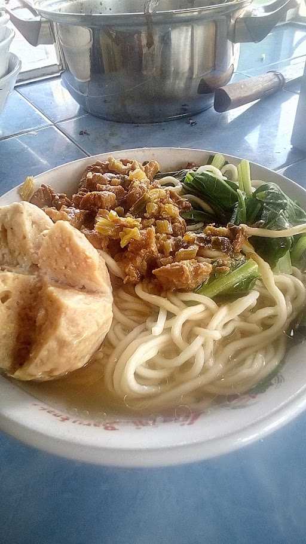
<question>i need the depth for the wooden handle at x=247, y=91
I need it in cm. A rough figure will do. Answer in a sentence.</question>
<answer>The camera sees the wooden handle at x=247, y=91 at a depth of 65 centimeters.</answer>
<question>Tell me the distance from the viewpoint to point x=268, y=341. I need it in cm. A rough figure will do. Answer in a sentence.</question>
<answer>Point x=268, y=341 sits 41 centimeters from the camera.</answer>
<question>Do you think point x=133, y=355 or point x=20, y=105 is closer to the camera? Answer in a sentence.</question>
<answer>Looking at point x=133, y=355 and point x=20, y=105, what sits nearer the lens is point x=133, y=355.</answer>
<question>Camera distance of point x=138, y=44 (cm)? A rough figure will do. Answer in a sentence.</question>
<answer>Along the camera's viewing axis, point x=138, y=44 is 54 centimeters out.</answer>
